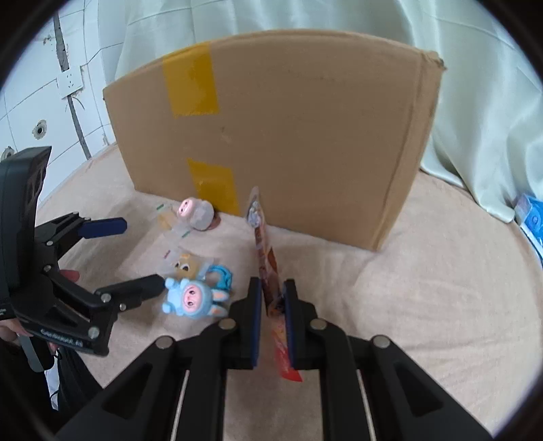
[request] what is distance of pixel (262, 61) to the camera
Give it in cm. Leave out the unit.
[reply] 9.3
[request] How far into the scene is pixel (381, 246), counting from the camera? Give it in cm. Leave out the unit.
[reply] 17.6
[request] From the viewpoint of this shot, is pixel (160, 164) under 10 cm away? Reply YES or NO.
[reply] NO
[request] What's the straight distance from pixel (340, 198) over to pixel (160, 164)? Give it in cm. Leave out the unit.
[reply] 18.8
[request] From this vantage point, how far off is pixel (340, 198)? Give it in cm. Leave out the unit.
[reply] 14.6
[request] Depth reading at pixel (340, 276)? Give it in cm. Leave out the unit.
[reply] 15.8
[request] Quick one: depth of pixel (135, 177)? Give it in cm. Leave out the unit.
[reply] 23.9
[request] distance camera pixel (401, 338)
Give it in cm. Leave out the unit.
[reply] 11.7
